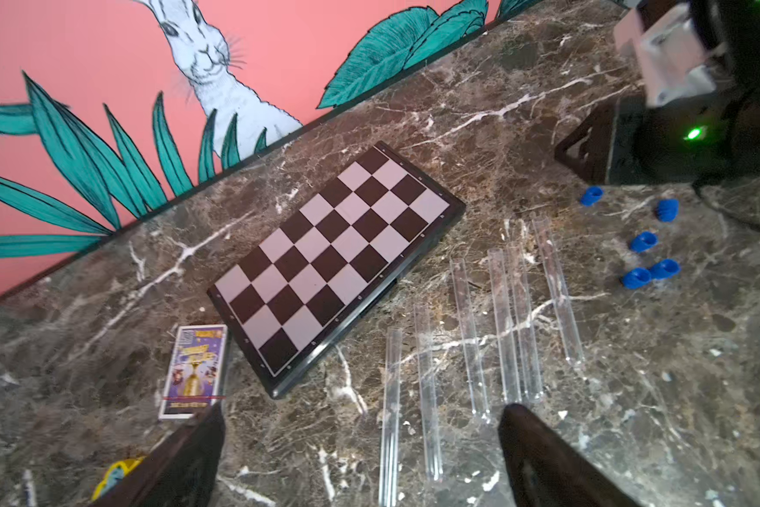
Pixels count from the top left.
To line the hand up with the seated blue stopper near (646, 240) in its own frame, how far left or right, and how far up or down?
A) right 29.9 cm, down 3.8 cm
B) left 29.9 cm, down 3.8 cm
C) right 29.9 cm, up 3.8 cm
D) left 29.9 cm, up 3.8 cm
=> A
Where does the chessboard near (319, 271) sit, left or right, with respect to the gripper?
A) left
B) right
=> A
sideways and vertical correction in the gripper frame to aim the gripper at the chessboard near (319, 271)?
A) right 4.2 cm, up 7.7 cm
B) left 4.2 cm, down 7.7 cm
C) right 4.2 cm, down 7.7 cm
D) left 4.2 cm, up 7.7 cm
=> B
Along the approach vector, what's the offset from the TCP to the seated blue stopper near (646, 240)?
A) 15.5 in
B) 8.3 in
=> B
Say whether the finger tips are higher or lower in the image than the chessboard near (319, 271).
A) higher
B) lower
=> B
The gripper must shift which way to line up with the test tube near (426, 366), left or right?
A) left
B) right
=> B
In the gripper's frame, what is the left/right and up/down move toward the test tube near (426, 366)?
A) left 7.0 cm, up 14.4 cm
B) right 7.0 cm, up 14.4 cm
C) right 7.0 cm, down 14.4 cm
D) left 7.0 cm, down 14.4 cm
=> C
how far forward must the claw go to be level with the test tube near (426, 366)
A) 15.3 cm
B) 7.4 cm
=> A
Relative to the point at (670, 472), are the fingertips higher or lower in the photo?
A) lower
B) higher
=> B
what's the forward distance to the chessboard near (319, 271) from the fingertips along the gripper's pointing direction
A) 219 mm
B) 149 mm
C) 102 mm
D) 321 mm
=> A
